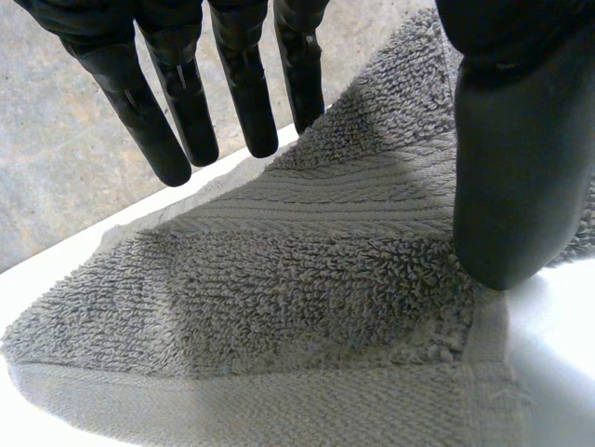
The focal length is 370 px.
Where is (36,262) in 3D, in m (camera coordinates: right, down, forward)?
(-0.362, 0.049, 0.500)

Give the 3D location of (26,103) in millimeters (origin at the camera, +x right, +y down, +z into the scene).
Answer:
(-368, -166, 489)

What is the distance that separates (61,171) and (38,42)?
0.556ft

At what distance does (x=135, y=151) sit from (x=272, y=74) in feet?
0.791

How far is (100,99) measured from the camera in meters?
0.512

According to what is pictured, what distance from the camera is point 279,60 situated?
566mm

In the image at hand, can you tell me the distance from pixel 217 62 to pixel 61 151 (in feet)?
0.842

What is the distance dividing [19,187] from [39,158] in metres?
0.051

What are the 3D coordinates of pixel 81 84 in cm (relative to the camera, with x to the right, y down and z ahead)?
(-30.0, -19.7, 50.1)

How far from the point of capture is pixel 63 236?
0.547 m

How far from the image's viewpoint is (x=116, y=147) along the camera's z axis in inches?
21.07

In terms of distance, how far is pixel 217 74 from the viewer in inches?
21.44

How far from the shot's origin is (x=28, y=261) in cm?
52.6

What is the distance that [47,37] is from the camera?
476mm

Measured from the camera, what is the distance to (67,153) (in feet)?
1.704

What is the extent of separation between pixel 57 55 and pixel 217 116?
22.1 centimetres

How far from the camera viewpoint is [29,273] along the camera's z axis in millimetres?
469

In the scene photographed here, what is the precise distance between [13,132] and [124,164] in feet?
0.466
